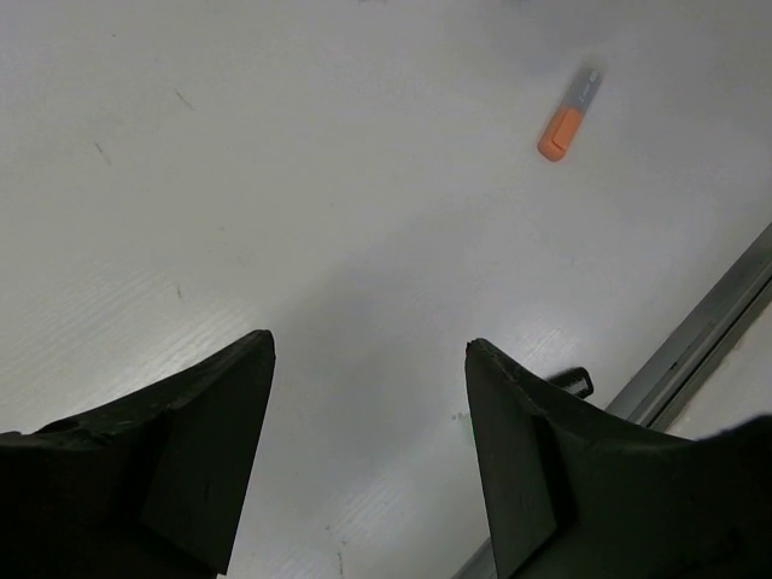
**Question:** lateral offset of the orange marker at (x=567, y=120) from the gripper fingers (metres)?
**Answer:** 0.160 m right

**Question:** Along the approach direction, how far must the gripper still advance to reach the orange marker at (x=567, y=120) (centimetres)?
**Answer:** approximately 29.2 cm

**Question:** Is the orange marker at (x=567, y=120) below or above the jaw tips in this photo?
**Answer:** above

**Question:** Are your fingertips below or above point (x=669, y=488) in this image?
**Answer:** above

